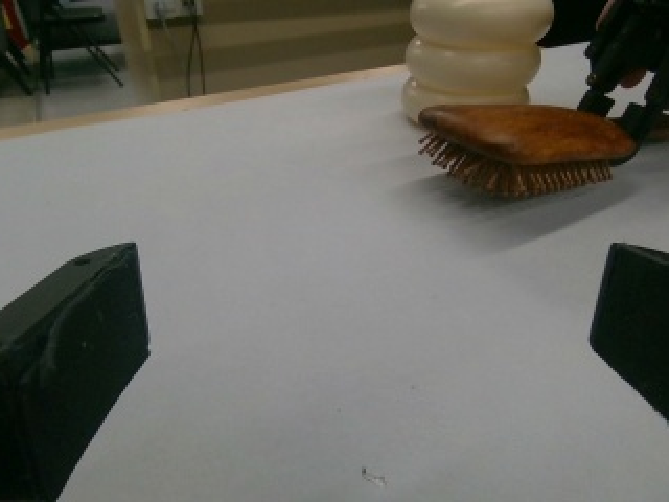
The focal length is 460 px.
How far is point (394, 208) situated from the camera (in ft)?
0.889

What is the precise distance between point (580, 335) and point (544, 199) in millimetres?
118

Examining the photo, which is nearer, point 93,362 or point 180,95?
point 93,362

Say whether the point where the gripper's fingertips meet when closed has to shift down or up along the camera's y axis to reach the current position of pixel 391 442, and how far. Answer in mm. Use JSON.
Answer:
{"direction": "down", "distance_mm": 55}

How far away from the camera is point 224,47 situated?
4.862 ft

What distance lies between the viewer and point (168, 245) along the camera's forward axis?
0.776 feet

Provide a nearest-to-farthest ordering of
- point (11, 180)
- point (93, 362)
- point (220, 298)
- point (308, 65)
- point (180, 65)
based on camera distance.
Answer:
point (93, 362) < point (220, 298) < point (11, 180) < point (180, 65) < point (308, 65)

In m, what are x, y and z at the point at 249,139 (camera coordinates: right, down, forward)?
(-0.068, -0.089, 0.359)

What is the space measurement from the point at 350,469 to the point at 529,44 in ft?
1.060

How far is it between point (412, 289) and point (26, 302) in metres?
0.166

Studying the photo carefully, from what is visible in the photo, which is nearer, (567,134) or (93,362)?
(93,362)

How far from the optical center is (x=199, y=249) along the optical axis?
23.4 centimetres

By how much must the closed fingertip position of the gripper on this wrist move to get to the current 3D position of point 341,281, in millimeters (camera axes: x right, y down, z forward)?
(-3, 7, 100)

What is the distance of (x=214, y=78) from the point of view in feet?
4.958

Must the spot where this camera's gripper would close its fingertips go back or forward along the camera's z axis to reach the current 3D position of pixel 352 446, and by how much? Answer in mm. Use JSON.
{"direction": "forward", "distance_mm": 32}

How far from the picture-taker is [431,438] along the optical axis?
14.9 centimetres

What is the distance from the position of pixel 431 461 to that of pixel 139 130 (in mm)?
342

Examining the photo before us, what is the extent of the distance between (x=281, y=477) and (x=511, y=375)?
9.2cm

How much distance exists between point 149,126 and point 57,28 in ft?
10.855

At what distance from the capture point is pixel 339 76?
0.579 metres

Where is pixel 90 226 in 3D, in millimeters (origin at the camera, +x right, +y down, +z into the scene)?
(-138, -14, 251)

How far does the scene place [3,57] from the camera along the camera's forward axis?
272.7 cm

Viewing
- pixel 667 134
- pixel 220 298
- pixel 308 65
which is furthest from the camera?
pixel 308 65

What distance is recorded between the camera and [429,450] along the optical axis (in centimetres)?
14.5

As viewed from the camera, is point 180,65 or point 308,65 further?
point 308,65

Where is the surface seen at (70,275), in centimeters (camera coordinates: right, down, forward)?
(-4.4, 0.4, 7.4)

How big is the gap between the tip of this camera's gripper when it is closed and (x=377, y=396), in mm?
66
